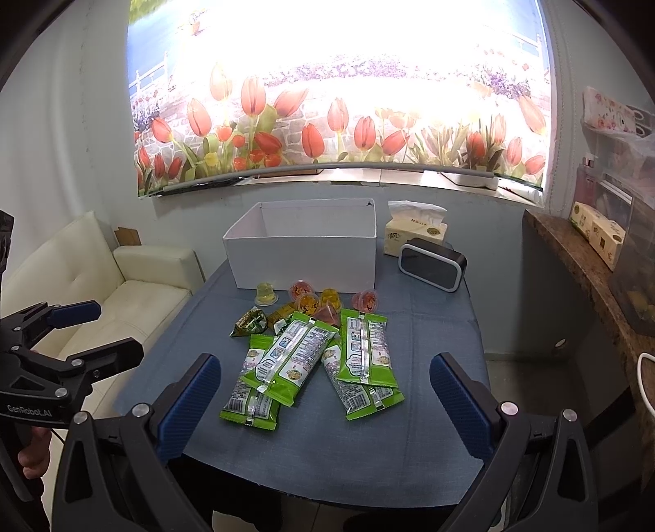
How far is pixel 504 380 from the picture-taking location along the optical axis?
0.864 meters

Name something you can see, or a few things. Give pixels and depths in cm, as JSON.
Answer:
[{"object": "black speaker", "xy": [432, 264], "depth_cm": 45.5}, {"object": "tissue box", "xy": [414, 233], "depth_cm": 50.9}, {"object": "open white box", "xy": [303, 250], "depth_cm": 43.7}]

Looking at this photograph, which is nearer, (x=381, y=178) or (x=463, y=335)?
(x=463, y=335)

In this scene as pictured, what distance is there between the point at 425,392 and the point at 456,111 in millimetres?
668

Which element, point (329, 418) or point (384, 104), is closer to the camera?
point (329, 418)

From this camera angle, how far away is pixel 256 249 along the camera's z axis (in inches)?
17.66

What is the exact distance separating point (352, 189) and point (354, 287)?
1.161 feet

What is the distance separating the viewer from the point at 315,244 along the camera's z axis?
426 mm

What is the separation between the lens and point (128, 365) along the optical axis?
0.114 m

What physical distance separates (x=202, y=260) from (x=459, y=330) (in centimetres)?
99.4

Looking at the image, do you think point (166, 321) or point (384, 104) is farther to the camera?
point (166, 321)

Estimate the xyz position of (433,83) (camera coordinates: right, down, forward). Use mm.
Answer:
(284, -513, 448)

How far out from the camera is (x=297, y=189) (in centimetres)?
72.9

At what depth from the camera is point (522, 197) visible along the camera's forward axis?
58.9 centimetres

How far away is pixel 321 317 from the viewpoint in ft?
1.312

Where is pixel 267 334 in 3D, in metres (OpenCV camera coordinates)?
(-0.089, 0.084, 0.393)

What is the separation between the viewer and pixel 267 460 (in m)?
0.241

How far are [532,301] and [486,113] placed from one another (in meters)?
0.690
